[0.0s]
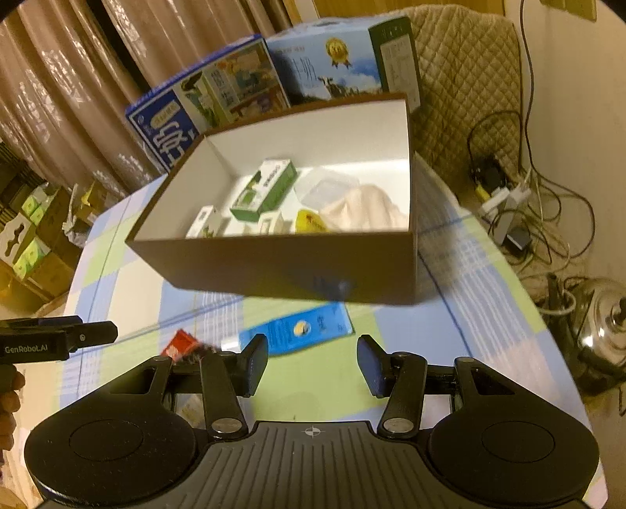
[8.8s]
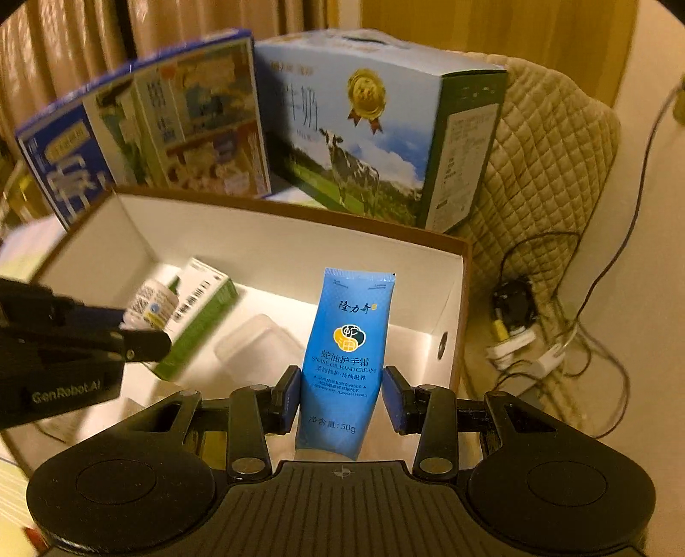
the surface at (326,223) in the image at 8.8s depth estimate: 21.6 cm
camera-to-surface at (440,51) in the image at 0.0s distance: 47.1 cm
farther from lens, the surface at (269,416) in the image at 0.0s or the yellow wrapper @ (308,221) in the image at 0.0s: the yellow wrapper @ (308,221) in the image at 0.0s
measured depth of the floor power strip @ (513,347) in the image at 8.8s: 56.9 cm
